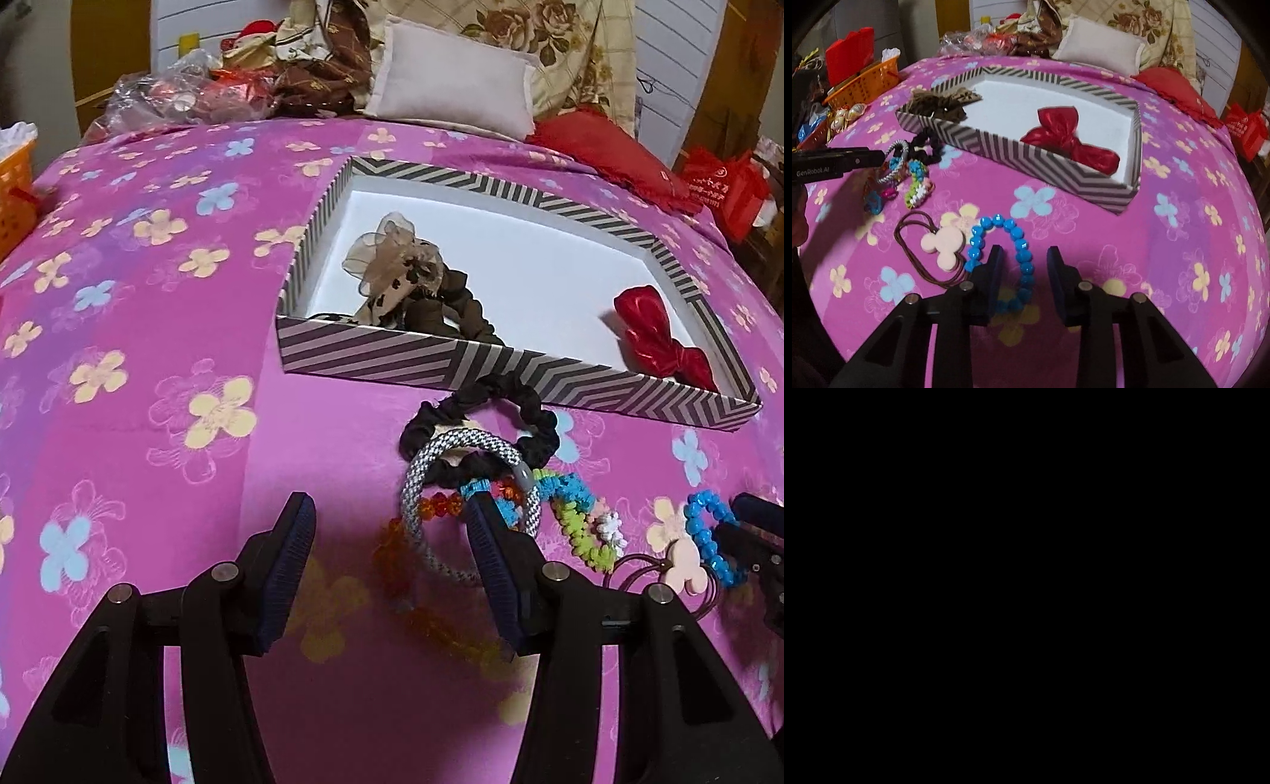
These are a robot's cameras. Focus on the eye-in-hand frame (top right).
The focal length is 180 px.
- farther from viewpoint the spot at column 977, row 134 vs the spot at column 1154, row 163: The spot at column 1154, row 163
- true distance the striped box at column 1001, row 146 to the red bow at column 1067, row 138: 2.6 inches
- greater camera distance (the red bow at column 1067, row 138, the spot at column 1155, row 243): The red bow at column 1067, row 138
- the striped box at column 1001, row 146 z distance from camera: 6.1 inches
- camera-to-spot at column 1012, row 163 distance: 6.6 inches
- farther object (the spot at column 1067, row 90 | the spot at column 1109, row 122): The spot at column 1067, row 90
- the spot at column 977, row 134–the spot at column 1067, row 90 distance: 8.7 inches
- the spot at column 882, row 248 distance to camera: 4.9 inches
